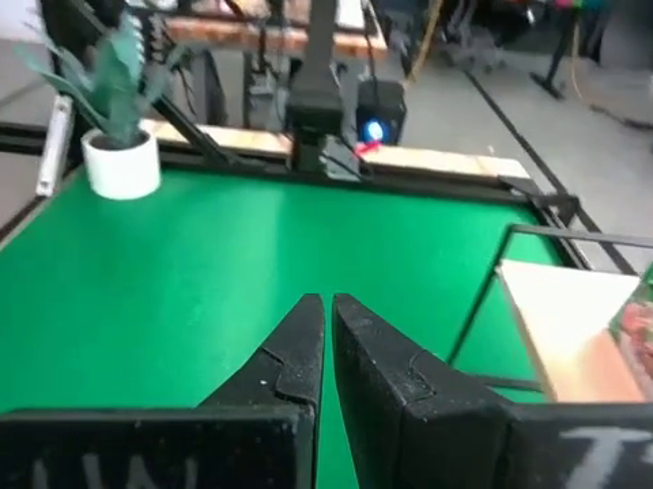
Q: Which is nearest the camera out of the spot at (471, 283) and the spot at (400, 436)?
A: the spot at (400, 436)
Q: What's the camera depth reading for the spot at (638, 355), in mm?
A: approx. 274 millimeters
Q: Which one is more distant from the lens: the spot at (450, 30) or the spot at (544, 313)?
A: the spot at (450, 30)
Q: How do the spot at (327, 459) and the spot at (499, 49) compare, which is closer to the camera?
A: the spot at (327, 459)
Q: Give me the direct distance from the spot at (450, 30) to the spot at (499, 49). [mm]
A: approx. 549 millimeters
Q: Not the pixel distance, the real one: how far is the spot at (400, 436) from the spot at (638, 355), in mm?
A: approx. 278 millimeters
